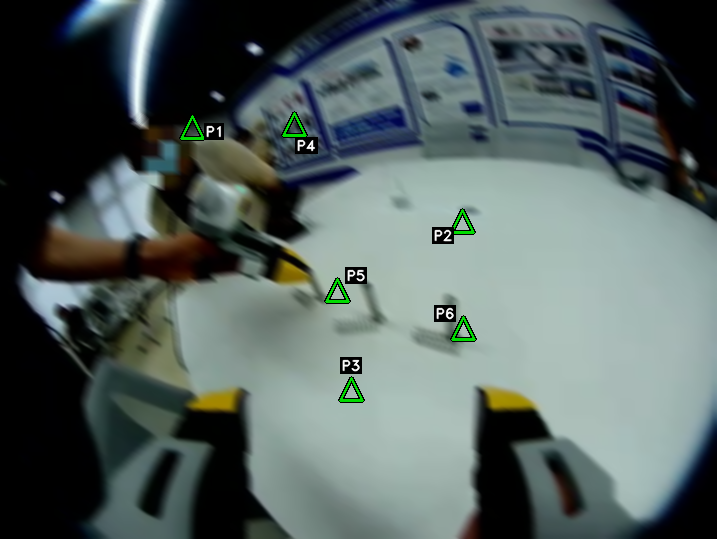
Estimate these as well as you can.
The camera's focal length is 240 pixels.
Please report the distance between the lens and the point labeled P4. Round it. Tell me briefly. 2.87 m or so.
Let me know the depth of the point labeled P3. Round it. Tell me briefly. 0.23 m from the camera.
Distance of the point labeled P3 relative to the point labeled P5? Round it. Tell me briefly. Estimated: 0.18 m.
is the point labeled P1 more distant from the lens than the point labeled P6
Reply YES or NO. YES
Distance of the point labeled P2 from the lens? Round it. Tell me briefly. Depth: 0.45 m.
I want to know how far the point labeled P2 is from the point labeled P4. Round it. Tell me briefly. About 3.29 m apart.
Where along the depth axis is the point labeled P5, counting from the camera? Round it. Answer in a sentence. It's about 0.38 m away.
